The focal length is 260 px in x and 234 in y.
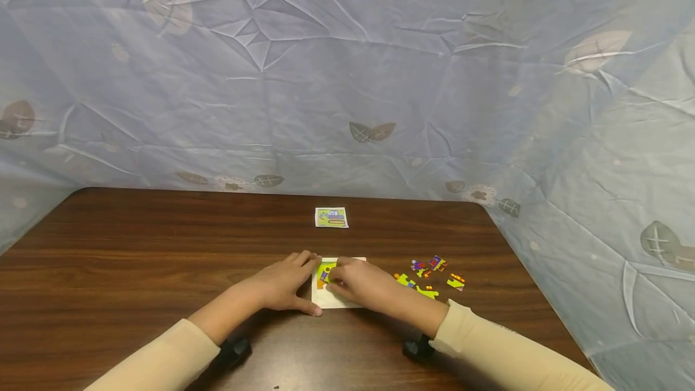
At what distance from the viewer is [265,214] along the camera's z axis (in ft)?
1.98

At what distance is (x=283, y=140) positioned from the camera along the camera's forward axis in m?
0.51

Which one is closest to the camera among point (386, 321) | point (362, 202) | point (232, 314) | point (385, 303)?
point (232, 314)

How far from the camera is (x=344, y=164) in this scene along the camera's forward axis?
0.58m

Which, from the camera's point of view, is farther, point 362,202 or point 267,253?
point 362,202

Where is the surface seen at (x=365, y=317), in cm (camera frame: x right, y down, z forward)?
(3.0, 23.4, 44.9)

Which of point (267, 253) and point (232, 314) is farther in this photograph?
point (267, 253)

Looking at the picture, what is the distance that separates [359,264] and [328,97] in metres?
0.32

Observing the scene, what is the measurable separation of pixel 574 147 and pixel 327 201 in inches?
19.98

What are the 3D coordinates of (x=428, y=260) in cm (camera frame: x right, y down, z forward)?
(17.1, 15.5, 55.5)

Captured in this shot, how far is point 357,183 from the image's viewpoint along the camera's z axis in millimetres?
638

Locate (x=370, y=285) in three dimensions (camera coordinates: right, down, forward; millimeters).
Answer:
(34, 149, 387)

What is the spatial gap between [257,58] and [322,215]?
0.37 meters

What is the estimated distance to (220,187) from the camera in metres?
0.62

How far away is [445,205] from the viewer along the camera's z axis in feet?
2.37

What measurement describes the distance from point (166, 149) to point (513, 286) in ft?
2.48

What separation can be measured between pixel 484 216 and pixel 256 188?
0.59 metres

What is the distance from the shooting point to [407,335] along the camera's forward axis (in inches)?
17.16

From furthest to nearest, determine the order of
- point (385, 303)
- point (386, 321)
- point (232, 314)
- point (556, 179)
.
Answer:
point (556, 179), point (386, 321), point (385, 303), point (232, 314)

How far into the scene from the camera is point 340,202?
670 millimetres

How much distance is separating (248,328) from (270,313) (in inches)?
1.50

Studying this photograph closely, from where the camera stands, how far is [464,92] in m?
0.47

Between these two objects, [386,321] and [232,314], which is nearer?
[232,314]
